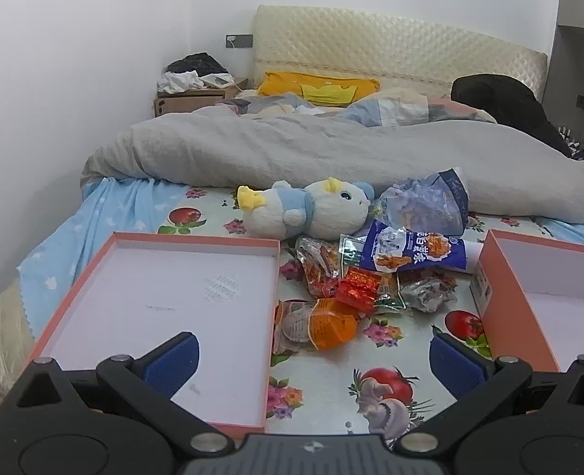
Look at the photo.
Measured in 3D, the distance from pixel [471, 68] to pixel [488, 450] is 89.1 in.
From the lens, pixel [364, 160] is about 33.3 in away.
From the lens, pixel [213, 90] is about 71.2 in away.
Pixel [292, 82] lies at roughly 70.8 in from the camera.
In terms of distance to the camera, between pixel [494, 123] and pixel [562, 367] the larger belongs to pixel [494, 123].
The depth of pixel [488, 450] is 1.9 in.
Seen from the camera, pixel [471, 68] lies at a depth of 69.4 in.
